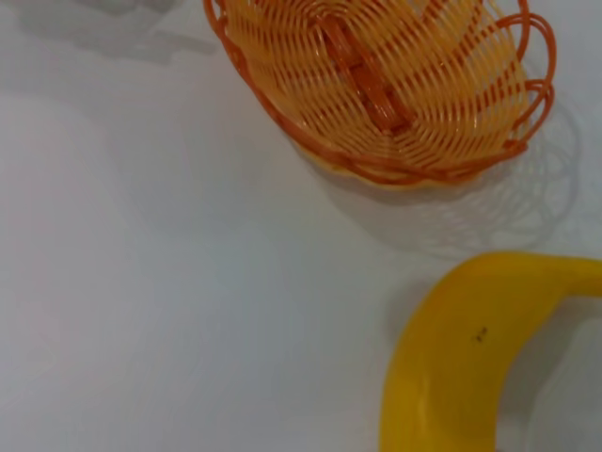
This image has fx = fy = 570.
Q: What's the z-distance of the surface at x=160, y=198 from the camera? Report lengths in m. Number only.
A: 0.254
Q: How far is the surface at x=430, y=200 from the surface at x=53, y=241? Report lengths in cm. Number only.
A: 16.4
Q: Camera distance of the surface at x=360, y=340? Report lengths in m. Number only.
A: 0.222
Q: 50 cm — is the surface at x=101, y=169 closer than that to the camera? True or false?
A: True
